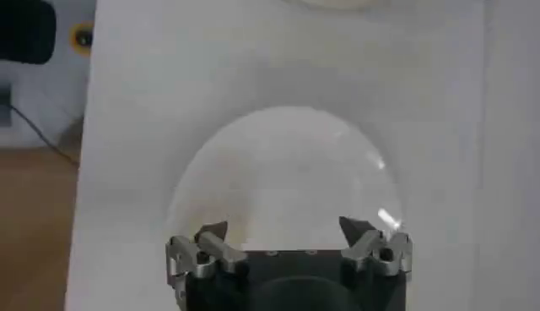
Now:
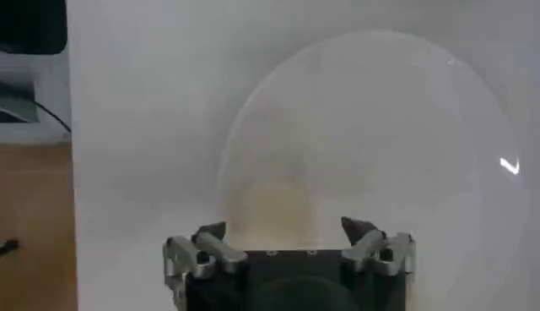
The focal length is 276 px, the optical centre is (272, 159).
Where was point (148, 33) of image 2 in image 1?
[151, 91]
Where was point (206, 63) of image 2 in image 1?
[191, 117]
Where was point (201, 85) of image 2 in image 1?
[185, 133]
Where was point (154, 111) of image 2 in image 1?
[148, 148]
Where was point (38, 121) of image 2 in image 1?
[10, 125]
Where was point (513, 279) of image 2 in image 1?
hidden
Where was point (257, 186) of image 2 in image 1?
[219, 210]
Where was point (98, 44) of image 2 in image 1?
[111, 95]
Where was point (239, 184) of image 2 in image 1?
[205, 208]
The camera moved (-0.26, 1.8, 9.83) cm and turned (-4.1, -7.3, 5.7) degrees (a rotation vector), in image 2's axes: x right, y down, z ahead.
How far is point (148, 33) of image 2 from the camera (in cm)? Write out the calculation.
In image 1: (151, 91)
Lens distortion: small
With the camera's turn undone = (151, 91) rotated by (4.1, 7.3, -5.7) degrees = (182, 84)
Disparity in y = 84 − 33 = 51 px
Pixels from centre = 84 − 159 = -75 px
Depth = (focal length × move down − pixels from centre × move ahead) / disparity = (276 × 1.8 − (-75) × 9.83) / 51 = (496.8 − (-737.25)) / 51 = 1234.05 / 51 = 24.2 cm
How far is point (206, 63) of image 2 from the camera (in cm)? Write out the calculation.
In image 1: (191, 117)
Lens distortion: small
With the camera's turn undone = (191, 117) rotated by (4.1, 7.3, -5.7) degrees = (223, 105)
Disparity in y = 105 − 63 = 42 px
Pixels from centre = 105 − 159 = -54 px
Depth = (focal length × move down − pixels from centre × move ahead) / disparity = (276 × 1.8 − (-54) × 9.83) / 42 = (496.8 − (-530.82)) / 42 = 1027.62 / 42 = 24.5 cm
